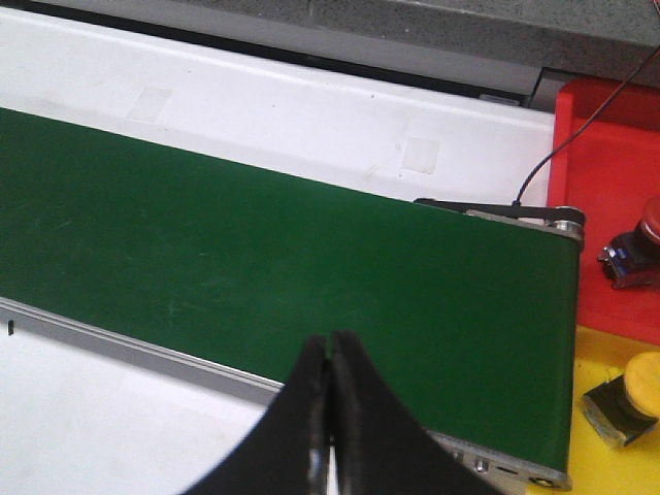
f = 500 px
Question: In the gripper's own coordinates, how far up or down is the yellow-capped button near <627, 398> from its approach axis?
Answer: 12 centimetres down

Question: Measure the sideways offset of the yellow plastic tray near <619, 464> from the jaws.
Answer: 18 centimetres right

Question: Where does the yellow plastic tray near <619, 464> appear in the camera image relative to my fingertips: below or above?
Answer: below

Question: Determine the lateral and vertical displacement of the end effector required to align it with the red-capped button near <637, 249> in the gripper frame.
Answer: 22 centimetres right; 6 centimetres down

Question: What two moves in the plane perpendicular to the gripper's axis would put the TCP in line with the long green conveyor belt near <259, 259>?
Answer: 5 centimetres left; 6 centimetres down

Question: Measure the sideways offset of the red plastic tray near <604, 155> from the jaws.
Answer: 25 centimetres right

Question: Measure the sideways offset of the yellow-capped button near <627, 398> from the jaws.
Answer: 17 centimetres right

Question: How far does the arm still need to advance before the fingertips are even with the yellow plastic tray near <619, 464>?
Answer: roughly 15 centimetres

